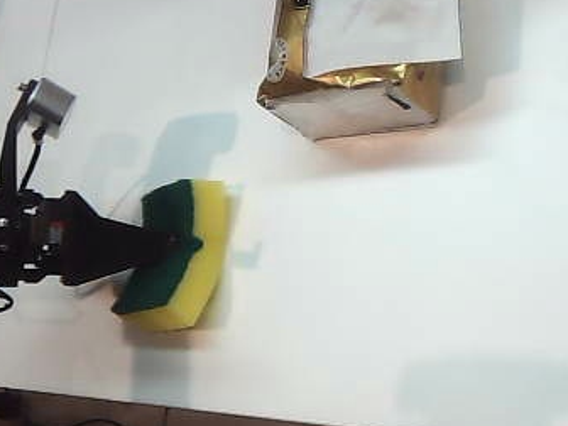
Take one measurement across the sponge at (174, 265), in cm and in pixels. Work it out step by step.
Real size ≈ 10.8 cm
Edge pixels: (156, 330), (198, 179)
Apparent size = √((198 − 156)² + (330 − 179)²) = 157 px
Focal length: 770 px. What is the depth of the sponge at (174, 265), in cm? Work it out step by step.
Depth = focal length × real size ÷ apparent size = 770 × 10.8 ÷ 157 = 53.0 cm
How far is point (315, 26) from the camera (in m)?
0.420
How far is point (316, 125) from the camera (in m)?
0.470
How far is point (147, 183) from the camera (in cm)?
59.4
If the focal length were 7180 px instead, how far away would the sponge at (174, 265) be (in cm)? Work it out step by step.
Depth = focal length × real size ÷ apparent size = 7180 × 10.8 ÷ 157 = 493.9 cm
